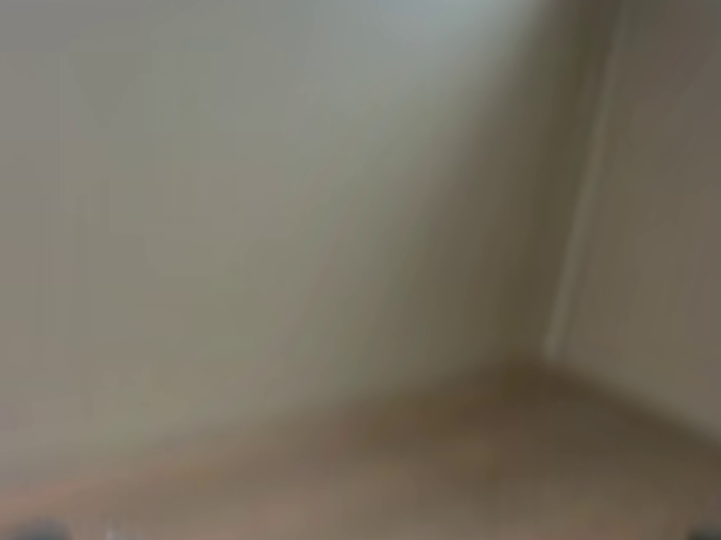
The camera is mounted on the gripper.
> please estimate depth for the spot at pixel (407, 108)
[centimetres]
Looks like 84.0 cm.
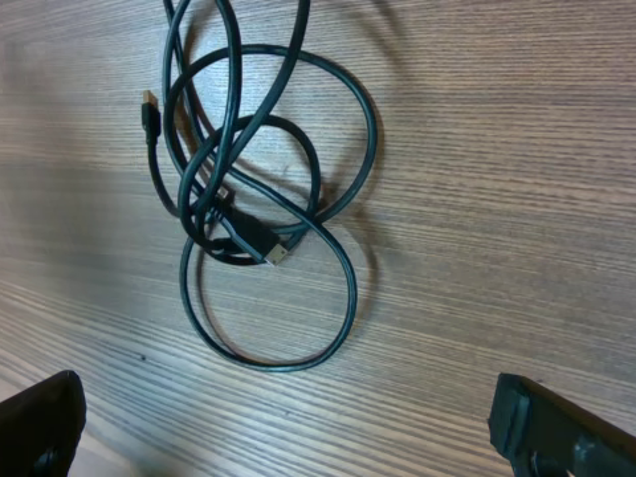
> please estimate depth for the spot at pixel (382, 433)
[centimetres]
Looks like 28.0 cm.
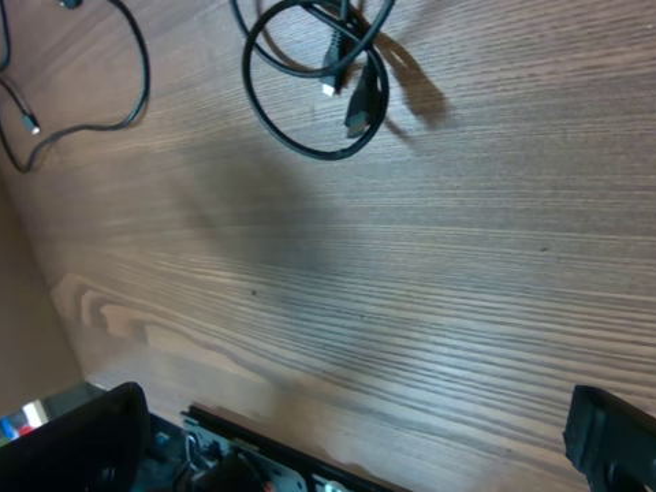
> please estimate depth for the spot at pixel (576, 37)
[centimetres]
Looks like 21.2 cm.
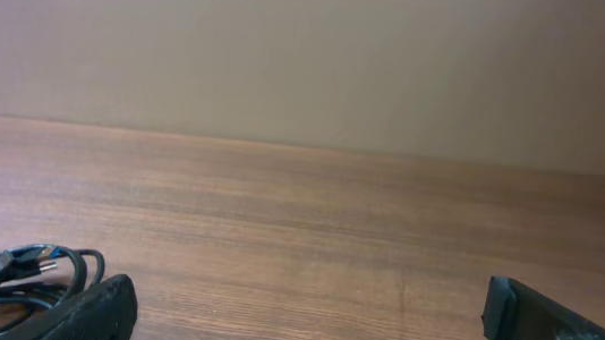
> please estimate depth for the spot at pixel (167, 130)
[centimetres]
Looks like 65.7 cm.
